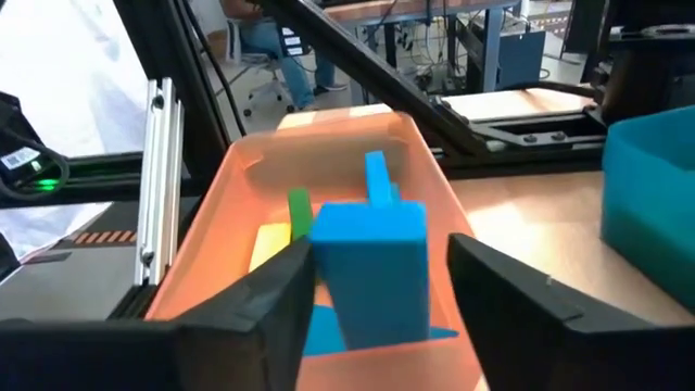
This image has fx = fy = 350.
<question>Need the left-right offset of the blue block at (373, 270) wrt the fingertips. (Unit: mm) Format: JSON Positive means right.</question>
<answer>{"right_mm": -3}</answer>
